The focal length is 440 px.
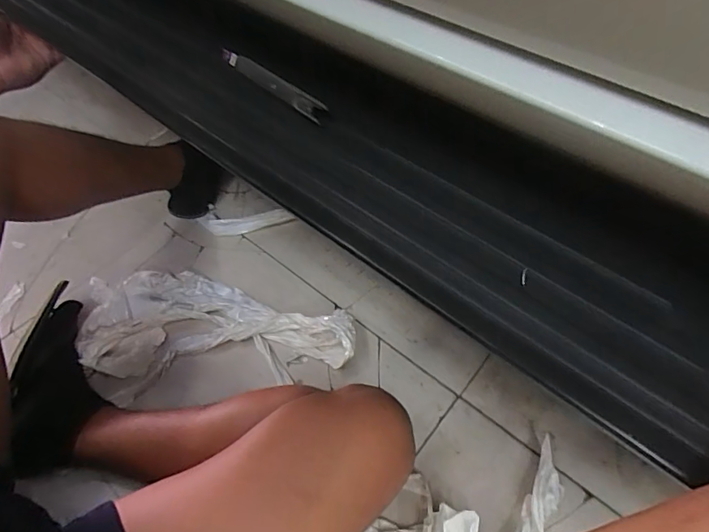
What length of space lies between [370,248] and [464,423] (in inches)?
15.93

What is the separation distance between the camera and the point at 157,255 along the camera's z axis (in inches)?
31.50

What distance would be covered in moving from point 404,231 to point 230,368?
1.541 ft

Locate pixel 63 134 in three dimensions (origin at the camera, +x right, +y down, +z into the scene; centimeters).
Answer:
(-39.3, -17.8, 59.1)

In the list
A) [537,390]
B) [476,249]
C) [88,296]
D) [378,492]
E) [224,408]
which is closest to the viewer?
[476,249]

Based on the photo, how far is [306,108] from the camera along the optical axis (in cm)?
38.0

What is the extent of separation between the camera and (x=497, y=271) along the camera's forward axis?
11.20 inches

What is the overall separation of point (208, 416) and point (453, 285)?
38.2 centimetres

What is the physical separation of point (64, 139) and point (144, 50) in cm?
21.6

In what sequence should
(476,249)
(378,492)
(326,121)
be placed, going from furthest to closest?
(378,492) > (326,121) > (476,249)

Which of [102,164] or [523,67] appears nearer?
[523,67]

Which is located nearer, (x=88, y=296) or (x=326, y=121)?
(x=326, y=121)

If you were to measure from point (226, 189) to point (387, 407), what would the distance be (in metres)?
0.600

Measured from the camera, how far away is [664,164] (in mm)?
203

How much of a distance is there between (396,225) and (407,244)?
0.018 metres

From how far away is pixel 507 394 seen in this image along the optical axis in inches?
24.66

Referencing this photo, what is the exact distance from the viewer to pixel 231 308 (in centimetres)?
71.1

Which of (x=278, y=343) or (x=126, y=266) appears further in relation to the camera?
(x=126, y=266)

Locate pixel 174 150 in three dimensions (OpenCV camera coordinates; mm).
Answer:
(-326, -209, 793)

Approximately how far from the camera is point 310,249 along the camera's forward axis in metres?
0.800

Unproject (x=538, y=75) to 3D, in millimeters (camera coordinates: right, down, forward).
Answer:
(94, -98, 225)

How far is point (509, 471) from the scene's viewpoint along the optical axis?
561 millimetres

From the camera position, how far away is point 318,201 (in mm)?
330
